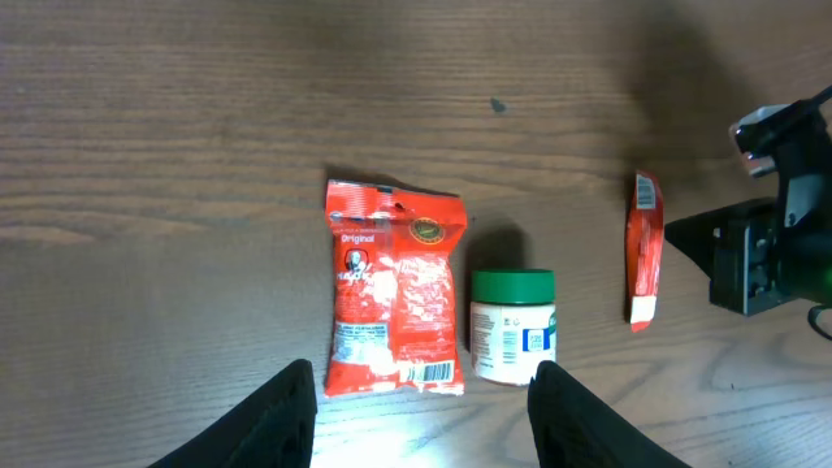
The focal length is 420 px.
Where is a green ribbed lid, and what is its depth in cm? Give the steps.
Location: (501, 286)
Endpoints: (472, 286), (554, 286)
Size in the image = 554 - 472 = 82 px
Real size: about 6.2 cm
Distance from the camera = focal length * real size / size in the image = 420 * 6.2 / 82 = 31.8 cm
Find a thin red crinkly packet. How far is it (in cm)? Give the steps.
Location: (397, 226)
Endpoints: (395, 189), (395, 388)
Size in the image = 388 - 189 = 199 px
Real size: about 15.6 cm
Distance from the camera = focal length * real size / size in the image = 420 * 15.6 / 199 = 32.9 cm
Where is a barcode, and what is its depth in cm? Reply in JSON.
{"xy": [645, 190], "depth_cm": 40.4}
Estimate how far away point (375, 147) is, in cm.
35.2
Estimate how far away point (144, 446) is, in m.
0.305
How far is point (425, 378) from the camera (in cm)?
32.9
